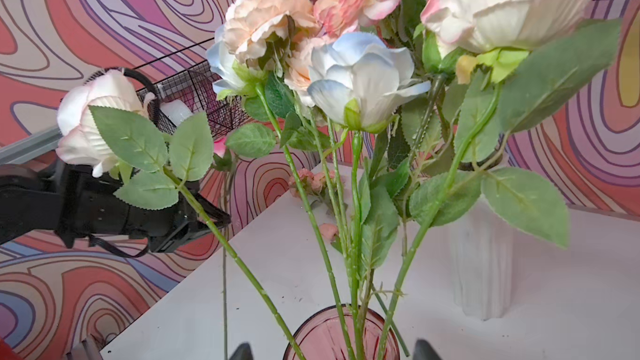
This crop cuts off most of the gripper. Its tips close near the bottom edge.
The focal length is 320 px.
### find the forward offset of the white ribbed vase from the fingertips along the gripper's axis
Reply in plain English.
In the gripper's forward direction, the gap from the tips to the white ribbed vase measures 259mm.

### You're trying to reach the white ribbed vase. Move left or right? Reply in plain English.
To bring the tool in line with the white ribbed vase, nudge it right.

